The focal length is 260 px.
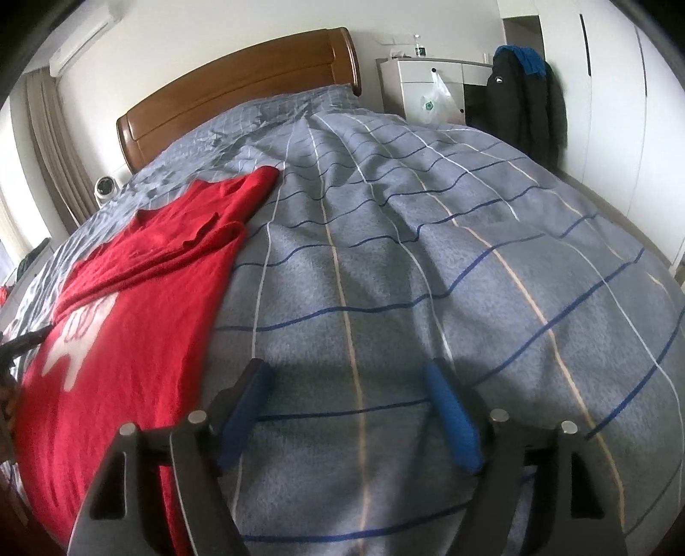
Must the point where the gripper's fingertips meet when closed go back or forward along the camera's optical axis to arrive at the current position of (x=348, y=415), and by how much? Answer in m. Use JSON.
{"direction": "back", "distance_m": 0.043}

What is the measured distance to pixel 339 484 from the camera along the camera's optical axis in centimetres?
6.9

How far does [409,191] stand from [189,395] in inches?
8.05

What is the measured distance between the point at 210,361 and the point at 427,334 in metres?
0.10

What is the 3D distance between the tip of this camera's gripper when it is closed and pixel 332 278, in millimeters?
46

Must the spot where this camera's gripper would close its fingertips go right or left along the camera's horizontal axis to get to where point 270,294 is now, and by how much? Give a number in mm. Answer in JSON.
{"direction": "left", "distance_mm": 42}

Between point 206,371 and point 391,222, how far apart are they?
0.478 feet

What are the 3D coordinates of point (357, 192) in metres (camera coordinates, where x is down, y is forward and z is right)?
(-0.086, 0.213, 0.009)

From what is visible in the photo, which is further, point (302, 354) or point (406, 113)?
point (406, 113)

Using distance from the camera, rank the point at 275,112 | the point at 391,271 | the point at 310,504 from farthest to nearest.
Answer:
1. the point at 275,112
2. the point at 391,271
3. the point at 310,504

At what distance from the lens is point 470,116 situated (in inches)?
46.85

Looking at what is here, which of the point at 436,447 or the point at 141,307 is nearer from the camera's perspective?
the point at 436,447

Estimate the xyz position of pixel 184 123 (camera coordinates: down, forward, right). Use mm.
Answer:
(-1119, 1212, -1064)

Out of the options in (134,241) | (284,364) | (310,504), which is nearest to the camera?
(310,504)

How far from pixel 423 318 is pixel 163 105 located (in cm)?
204.6

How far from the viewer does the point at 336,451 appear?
0.08 meters

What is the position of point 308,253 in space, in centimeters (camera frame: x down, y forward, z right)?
(-2.4, 15.5, -2.3)

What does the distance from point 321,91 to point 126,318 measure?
1501 millimetres

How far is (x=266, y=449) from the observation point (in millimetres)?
80

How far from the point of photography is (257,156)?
38.0cm

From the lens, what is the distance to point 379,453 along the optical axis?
0.245ft

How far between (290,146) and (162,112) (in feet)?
5.42

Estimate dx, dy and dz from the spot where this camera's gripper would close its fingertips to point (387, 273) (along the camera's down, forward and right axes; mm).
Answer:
(-47, 2, 19)

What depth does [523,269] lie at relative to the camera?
0.346 feet

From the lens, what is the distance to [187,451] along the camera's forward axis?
0.05 metres

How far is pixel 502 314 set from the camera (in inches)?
4.09

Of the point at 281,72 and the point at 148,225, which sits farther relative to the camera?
the point at 281,72
